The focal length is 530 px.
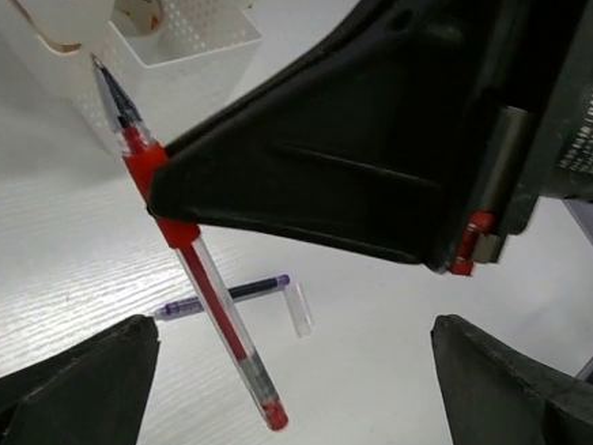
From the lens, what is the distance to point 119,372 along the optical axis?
0.127m

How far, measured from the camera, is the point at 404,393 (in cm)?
44.7

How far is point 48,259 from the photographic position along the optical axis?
0.362 metres

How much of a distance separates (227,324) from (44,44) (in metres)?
0.274

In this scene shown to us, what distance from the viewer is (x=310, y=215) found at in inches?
5.97

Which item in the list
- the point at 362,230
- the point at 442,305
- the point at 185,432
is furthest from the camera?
the point at 442,305

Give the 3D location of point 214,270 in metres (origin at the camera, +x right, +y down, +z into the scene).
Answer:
(-0.024, 0.014, 0.159)

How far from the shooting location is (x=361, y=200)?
152 mm

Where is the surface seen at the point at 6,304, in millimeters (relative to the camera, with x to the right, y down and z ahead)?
(-182, 52, 335)

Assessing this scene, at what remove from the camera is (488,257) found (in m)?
0.150

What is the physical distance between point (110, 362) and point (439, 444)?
39.0cm

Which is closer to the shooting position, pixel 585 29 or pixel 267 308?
pixel 585 29

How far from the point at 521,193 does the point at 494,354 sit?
0.056 metres

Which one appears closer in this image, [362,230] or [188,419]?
[362,230]

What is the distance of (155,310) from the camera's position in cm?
37.9

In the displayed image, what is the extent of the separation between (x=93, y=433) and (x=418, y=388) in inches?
15.41

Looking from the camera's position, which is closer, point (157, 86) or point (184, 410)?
point (184, 410)

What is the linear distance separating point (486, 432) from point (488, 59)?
91 mm

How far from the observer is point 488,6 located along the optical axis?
135 millimetres

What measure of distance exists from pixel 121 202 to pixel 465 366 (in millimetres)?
341

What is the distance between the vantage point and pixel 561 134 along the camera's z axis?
140mm

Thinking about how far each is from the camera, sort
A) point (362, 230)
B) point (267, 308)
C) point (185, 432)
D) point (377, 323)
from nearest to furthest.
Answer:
point (362, 230) → point (185, 432) → point (267, 308) → point (377, 323)

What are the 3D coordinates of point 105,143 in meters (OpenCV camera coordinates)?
(-0.150, -0.061, 0.429)
